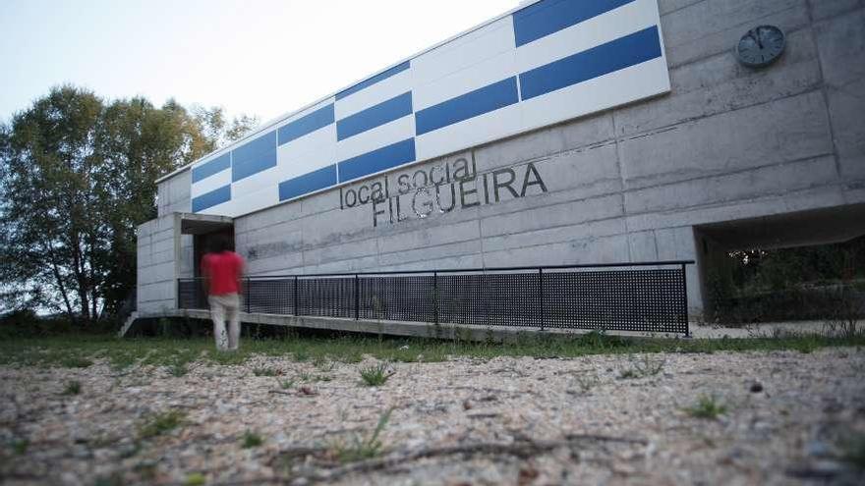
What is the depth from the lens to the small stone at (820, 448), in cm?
180.8
